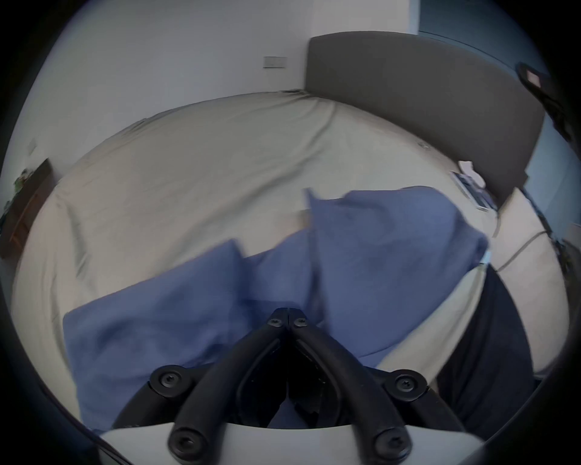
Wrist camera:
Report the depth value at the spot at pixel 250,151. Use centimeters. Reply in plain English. The camera sees the spot at pixel 250,151 at a depth of 27.3 centimeters.
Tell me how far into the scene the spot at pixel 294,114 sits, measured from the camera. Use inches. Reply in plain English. Measured from the camera, the spot at pixel 294,114 is 18.1 inches away.
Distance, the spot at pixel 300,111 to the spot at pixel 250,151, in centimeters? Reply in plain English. In the real scene, the spot at pixel 300,111 and the spot at pixel 250,151 are separated by 37.6 centimeters, point to point.
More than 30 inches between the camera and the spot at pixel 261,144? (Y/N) N
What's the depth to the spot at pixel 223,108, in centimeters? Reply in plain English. In this image, the depth of the spot at pixel 223,108 is roughly 53.3 centimeters.
